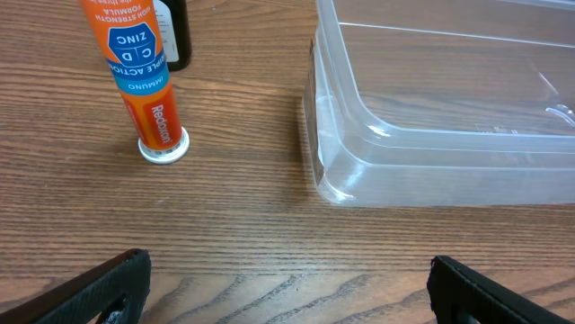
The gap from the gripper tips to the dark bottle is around 20.7 centimetres.
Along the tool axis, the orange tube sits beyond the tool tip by 6.0 centimetres.
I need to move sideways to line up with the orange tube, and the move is 6.7 centimetres left.
